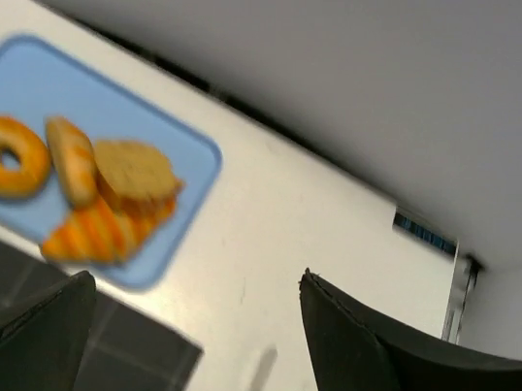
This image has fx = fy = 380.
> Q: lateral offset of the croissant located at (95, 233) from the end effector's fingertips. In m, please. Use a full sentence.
Taken left-right from the claw, the croissant located at (95, 233) is located 0.114 m to the left.
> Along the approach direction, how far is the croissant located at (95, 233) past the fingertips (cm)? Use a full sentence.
Along the tool axis, the croissant located at (95, 233) sits beyond the tool tip by 16.3 cm.
